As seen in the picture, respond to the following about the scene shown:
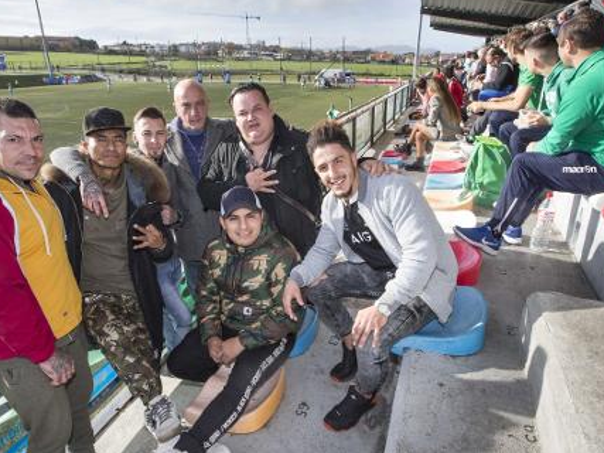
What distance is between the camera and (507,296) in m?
3.33

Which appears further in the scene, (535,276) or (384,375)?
(535,276)

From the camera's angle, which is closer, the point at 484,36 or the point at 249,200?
the point at 249,200

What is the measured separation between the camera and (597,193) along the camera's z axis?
11.1 ft

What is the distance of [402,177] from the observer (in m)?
2.70

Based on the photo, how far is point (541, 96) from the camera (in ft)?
19.8

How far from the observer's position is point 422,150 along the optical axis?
912 cm

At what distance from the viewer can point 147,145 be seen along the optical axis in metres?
3.65

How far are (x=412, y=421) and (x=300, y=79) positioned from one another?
6090cm

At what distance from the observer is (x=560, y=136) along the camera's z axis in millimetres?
3344

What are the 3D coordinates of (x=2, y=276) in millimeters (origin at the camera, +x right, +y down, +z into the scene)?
(-1397, 234, 1937)

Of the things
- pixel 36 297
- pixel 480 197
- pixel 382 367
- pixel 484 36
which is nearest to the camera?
pixel 36 297

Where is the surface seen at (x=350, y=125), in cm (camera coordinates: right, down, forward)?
(105, -223, 941)

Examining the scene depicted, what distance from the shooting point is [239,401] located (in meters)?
2.57

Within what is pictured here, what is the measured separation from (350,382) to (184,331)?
5.02ft

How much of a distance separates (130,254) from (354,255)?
1.60 metres

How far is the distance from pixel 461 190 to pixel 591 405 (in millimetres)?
4145

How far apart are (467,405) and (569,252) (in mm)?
2379

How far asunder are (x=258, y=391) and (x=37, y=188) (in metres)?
1.81

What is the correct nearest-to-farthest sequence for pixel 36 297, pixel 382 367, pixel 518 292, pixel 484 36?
pixel 36 297, pixel 382 367, pixel 518 292, pixel 484 36

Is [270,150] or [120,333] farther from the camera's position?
[270,150]

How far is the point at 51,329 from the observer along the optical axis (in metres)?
2.29

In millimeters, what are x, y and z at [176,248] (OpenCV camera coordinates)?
(-1122, 196, 3742)
